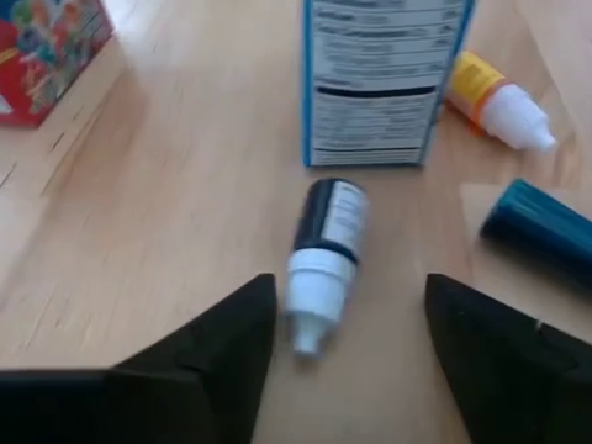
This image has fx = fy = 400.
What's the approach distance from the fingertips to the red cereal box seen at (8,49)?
Something like 4.7 cm.
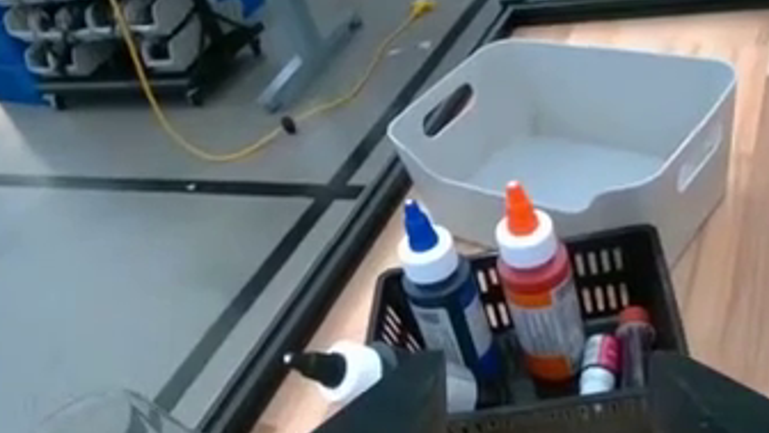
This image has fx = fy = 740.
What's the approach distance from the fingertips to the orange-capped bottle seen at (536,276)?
Something like 22.9 cm.
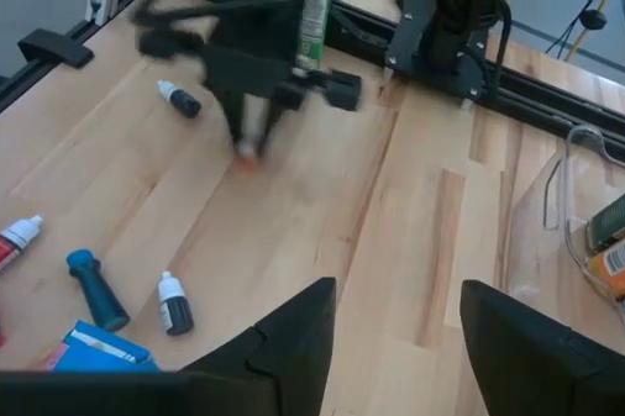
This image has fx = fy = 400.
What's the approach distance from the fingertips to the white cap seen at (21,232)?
Something like 17.2 cm.
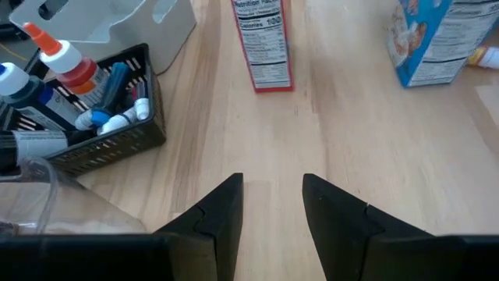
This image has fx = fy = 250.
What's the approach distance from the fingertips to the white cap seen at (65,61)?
Something like 12.9 cm.
